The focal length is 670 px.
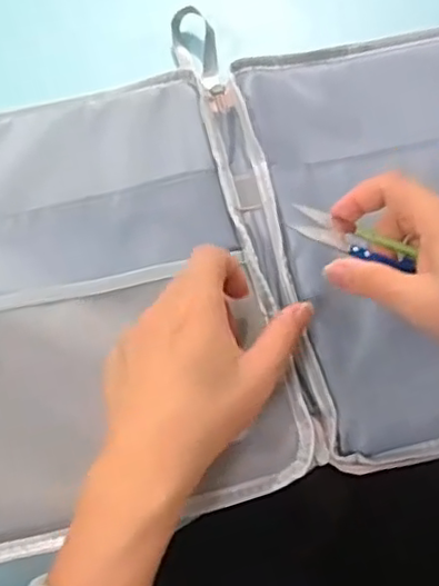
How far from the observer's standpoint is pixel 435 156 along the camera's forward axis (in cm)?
45.0

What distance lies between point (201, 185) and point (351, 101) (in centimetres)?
12.7

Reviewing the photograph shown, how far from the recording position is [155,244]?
1.411 feet

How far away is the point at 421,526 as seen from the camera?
0.611m

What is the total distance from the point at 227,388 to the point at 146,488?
6.2cm

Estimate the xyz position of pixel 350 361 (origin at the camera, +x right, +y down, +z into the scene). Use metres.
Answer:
(0.080, 0.042, 0.405)

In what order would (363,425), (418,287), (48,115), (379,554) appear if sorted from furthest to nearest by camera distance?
(379,554), (48,115), (363,425), (418,287)

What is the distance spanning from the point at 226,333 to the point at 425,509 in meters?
0.371

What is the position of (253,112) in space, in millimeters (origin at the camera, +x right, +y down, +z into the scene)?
(23, -120, 446)

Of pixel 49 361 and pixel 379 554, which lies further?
pixel 379 554

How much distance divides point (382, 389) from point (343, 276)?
0.079 meters

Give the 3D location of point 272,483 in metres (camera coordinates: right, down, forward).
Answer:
(0.030, 0.105, 0.372)

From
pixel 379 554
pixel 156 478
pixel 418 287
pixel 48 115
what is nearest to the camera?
pixel 156 478

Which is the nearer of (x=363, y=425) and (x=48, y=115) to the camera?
(x=363, y=425)

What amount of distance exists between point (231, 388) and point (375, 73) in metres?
0.268

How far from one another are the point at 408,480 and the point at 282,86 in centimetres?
38.4

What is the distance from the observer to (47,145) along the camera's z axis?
1.498 feet

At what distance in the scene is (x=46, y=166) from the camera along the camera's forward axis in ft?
1.483

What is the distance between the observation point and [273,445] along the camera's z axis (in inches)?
14.97

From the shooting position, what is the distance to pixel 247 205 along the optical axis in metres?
0.440

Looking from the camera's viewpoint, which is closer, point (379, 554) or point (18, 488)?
point (18, 488)

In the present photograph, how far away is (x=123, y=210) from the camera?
0.438 meters

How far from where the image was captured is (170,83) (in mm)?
462
